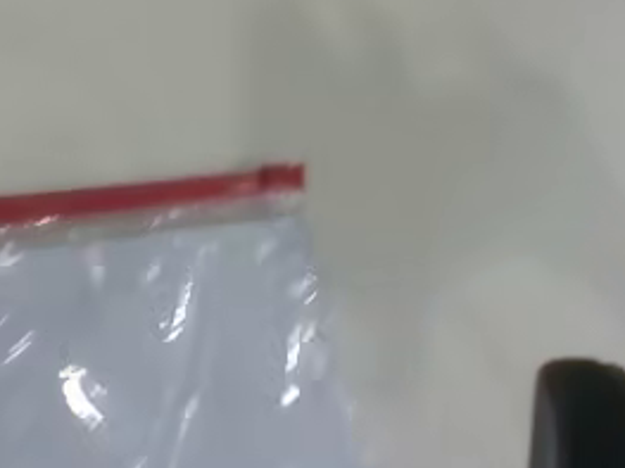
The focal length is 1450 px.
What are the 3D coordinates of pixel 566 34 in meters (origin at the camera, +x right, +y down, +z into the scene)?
(0.128, -0.101, 0.732)

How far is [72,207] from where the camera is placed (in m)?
0.477

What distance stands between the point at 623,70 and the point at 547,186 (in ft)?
0.390

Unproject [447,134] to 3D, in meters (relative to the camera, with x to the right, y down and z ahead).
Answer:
(0.059, -0.044, 0.635)

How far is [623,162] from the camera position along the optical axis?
29.11 inches

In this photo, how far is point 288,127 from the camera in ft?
1.845

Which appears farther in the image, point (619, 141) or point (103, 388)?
point (619, 141)

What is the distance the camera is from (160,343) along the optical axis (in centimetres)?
49.1

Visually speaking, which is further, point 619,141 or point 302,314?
point 619,141

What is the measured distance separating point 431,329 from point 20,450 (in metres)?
0.204

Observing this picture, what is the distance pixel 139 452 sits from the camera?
0.474 m

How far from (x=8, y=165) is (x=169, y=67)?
0.280 feet

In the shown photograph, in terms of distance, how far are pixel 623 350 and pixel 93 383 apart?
0.310 metres

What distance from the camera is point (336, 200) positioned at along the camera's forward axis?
1.872ft

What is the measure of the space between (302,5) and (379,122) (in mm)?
58

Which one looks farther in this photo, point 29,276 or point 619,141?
point 619,141

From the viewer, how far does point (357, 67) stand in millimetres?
602

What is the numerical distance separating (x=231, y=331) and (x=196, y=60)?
0.102m

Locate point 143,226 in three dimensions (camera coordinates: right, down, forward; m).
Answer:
(-0.058, -0.002, 0.497)

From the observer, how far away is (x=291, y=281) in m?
0.541

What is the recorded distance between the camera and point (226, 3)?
1.819 feet
